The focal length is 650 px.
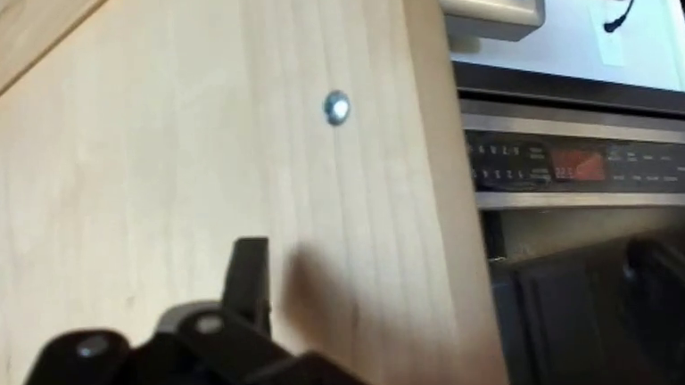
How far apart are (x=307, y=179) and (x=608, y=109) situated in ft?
1.74

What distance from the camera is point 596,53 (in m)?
1.35

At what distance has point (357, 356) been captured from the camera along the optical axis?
150 mm

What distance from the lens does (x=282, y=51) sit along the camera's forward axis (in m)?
0.18

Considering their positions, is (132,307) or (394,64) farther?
(132,307)

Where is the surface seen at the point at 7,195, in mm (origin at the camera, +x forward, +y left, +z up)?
(314, 163, -2)

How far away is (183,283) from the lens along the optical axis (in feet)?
0.67

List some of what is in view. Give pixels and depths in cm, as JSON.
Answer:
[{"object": "cabinet door", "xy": [136, 153], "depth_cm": 23.1}]

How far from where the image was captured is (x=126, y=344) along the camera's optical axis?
108 millimetres

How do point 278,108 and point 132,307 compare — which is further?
point 132,307

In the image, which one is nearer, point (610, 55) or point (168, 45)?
point (168, 45)

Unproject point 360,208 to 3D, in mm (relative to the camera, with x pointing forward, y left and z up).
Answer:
(154, -4, -4)

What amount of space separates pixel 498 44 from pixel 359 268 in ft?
3.61

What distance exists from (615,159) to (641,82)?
90.6 centimetres

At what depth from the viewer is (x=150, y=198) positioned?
222 millimetres

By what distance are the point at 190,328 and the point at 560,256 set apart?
473 millimetres

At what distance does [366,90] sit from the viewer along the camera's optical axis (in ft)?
0.51

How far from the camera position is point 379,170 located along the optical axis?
151 mm
